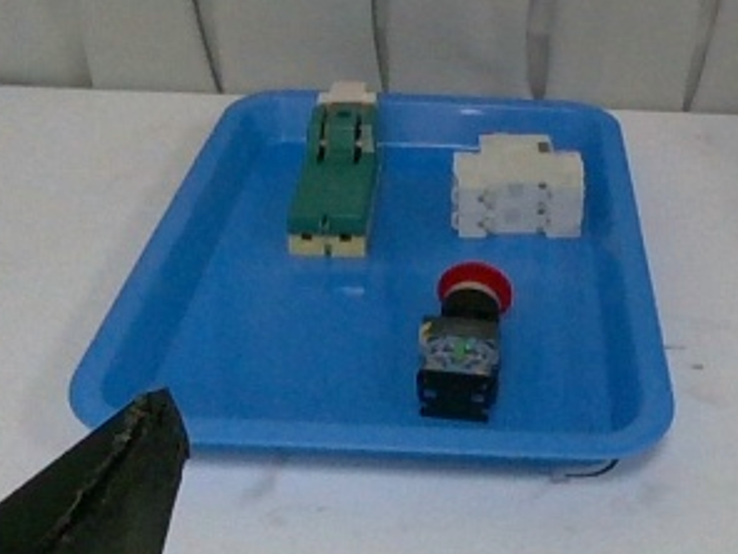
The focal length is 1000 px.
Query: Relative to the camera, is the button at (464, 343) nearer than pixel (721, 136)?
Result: Yes
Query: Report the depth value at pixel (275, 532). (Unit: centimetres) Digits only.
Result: 42.2
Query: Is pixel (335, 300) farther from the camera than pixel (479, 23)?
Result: No
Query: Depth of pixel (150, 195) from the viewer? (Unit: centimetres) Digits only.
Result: 64.0
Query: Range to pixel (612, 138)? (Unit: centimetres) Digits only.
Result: 61.7
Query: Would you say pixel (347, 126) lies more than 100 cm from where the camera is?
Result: No
